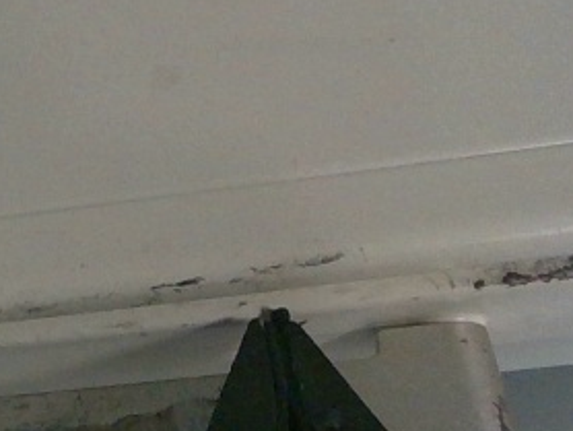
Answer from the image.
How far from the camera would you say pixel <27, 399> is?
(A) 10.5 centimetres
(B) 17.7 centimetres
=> A
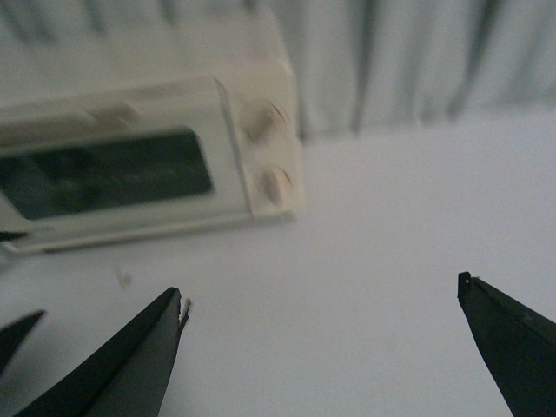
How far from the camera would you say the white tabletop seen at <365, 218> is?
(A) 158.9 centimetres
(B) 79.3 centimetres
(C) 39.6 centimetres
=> C
